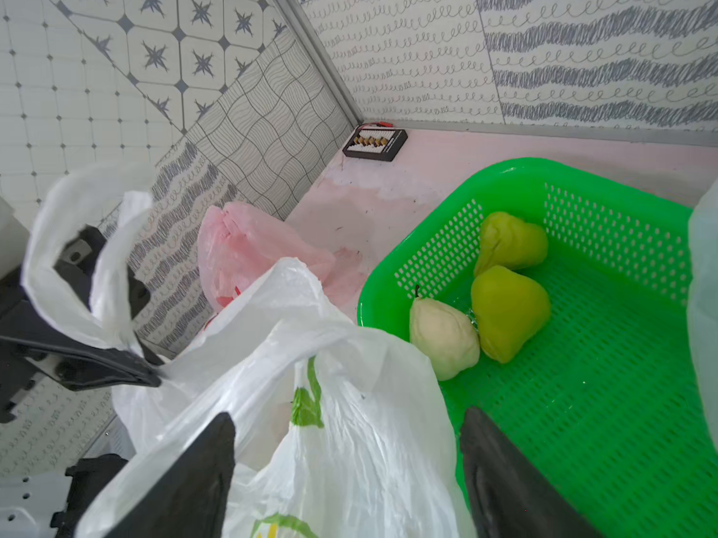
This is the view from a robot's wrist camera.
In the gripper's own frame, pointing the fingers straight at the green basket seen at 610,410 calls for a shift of 9.1 inches to the right and 6.2 inches down.
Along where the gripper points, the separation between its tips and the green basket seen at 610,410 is 5.1 inches.
